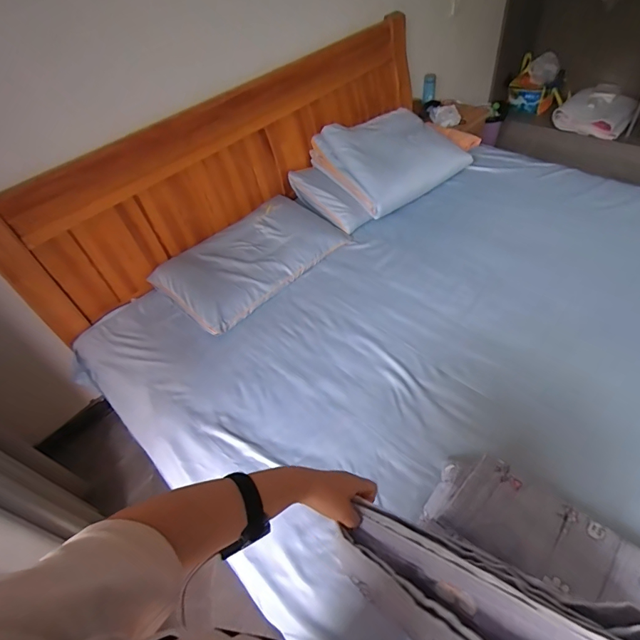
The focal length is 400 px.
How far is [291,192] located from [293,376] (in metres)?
0.872

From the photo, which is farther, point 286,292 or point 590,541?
point 286,292

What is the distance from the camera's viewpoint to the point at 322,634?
765mm

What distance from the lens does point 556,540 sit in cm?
77.7

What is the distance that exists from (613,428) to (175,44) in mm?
1451

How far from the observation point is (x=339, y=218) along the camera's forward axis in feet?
5.096

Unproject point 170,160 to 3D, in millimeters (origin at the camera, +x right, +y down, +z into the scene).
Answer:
(-470, -503, 1267)

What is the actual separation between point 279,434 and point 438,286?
720mm

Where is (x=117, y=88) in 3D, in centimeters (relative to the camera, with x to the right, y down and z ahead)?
(-46.5, -53.1, 92.4)

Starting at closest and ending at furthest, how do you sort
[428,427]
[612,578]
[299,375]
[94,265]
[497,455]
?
[612,578] < [497,455] < [428,427] < [299,375] < [94,265]

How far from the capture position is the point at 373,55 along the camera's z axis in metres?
1.715

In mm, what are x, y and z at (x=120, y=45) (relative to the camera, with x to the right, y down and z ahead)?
(-427, -588, 863)

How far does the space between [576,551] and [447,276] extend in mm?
848

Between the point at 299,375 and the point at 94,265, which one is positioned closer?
the point at 299,375

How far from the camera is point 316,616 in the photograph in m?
0.781

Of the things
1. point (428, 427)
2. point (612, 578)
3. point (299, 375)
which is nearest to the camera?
point (612, 578)

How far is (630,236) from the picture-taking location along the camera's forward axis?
1442mm

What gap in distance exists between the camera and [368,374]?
1.143 metres

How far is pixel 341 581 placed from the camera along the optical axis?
788 mm

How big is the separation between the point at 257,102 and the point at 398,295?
848 mm

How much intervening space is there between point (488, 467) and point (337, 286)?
0.758 meters

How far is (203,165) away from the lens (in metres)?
1.369
